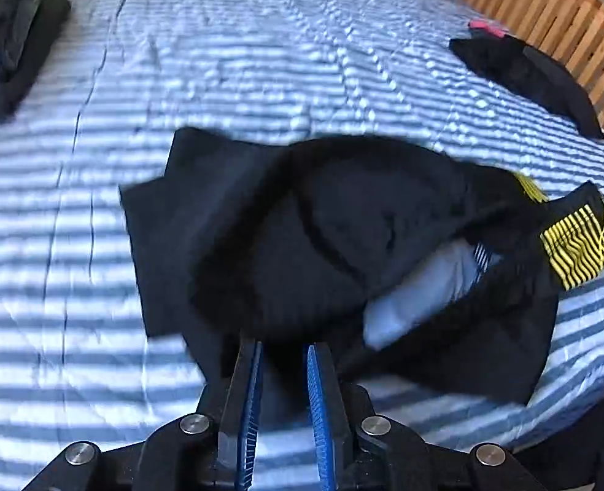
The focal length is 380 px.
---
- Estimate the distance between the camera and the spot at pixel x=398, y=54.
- Approximately 48.8 cm
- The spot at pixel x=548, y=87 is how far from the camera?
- Approximately 53.7 cm
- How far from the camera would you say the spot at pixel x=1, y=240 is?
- Approximately 20.3 cm
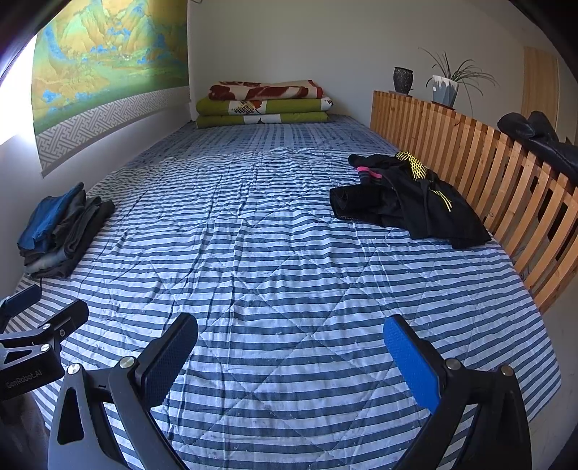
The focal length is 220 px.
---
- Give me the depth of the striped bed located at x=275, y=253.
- Approximately 37.6 cm
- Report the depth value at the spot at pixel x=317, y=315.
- Approximately 28.9 cm
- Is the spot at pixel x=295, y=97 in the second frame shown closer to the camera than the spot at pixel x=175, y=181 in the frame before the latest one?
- No
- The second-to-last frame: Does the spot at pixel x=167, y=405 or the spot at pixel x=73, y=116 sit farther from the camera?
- The spot at pixel x=73, y=116
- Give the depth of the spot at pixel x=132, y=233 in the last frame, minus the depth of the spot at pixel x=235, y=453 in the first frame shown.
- 35.3 cm
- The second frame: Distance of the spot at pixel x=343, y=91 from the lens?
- Approximately 145.2 cm
